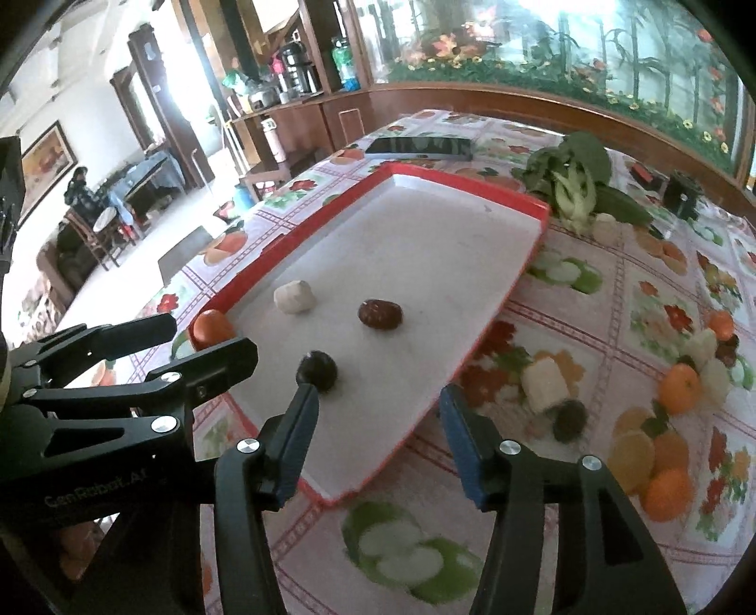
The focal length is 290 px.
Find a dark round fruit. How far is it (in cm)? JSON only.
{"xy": [316, 370], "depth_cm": 17.8}
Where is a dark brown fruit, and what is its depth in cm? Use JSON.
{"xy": [382, 314], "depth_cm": 20.2}
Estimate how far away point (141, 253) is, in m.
2.24
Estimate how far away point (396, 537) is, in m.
0.13
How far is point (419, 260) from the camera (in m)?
0.25
